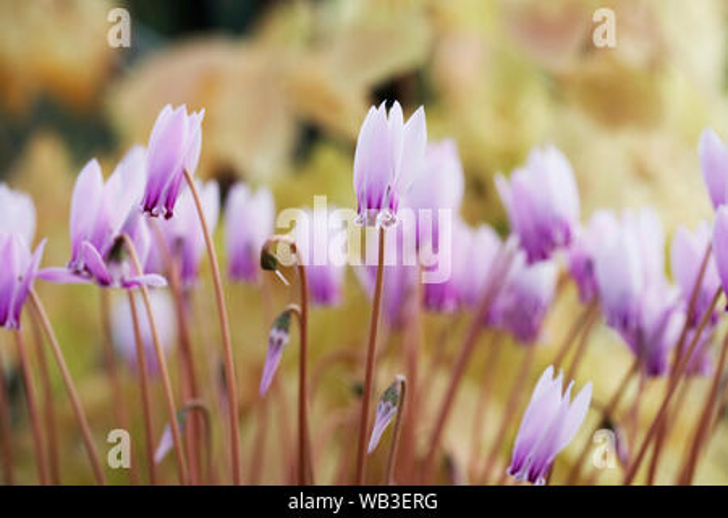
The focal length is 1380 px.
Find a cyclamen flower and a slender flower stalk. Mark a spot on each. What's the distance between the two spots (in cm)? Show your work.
Cyclamen flower: at (107, 227), depth ≈ 28.4 cm
Slender flower stalk: at (222, 331), depth ≈ 28.3 cm
Offset across the image ≈ 3.2 cm
Depth offset = 28.4 - 28.3 = 0.1 cm
Total distance = √(offset across the image² + depth offset²) = √(3.2² + 0.1²) = 3.2 cm
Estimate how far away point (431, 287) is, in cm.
35.6
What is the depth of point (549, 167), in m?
0.312
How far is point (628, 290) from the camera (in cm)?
31.0
